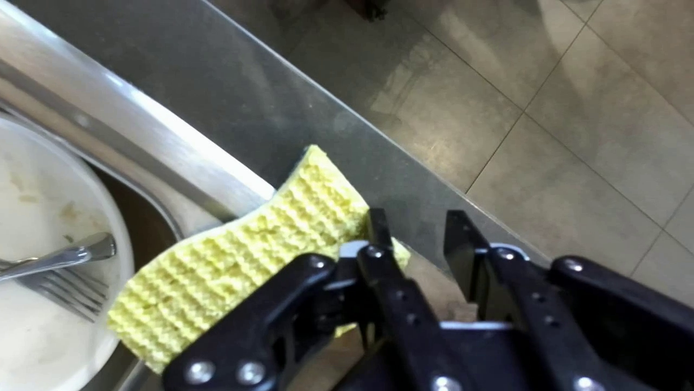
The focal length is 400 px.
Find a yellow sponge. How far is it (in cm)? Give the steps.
Pixel: (233, 266)
Opposite edges: (124, 344), (349, 183)
Span in the image = sqrt((349 - 124)**2 + (344 - 183)**2) = 277 px
Physical span ~ 11.6 cm
Distance from the camera = focal length * physical span / span in the image = 400 * 11.6 / 277 = 16.8 cm
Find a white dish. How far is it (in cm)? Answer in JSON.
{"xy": [43, 347], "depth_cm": 28.3}
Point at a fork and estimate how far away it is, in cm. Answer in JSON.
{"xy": [48, 282], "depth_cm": 27.9}
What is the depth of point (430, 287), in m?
0.20
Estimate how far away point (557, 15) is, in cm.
112.2
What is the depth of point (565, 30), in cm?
113.0
